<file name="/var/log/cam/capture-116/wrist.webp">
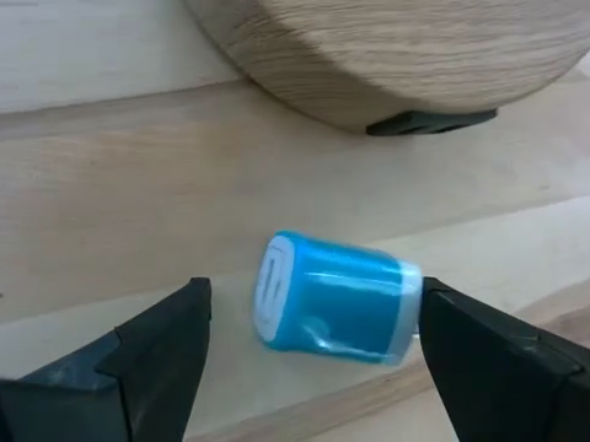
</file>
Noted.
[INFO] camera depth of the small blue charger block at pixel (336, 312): 9 cm
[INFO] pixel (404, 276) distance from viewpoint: 10 cm
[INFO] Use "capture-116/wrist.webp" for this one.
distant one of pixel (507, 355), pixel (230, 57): pixel (230, 57)
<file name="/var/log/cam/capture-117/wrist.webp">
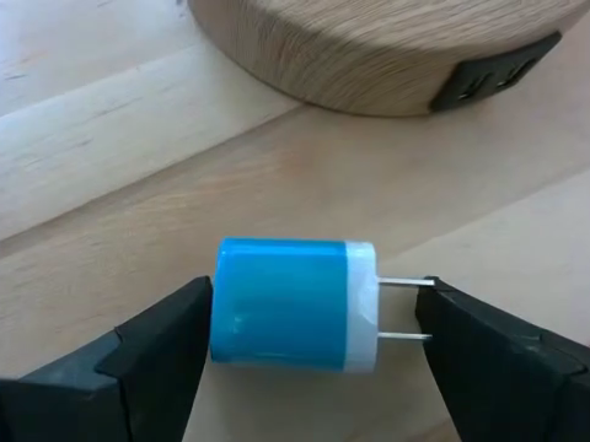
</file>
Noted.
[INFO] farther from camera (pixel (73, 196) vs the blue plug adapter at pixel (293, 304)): pixel (73, 196)
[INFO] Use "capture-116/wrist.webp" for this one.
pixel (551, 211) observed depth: 14 cm
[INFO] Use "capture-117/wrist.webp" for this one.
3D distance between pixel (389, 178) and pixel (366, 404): 6 cm
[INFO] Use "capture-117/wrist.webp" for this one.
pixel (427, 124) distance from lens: 11 cm
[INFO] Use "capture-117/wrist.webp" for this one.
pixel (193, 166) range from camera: 11 cm
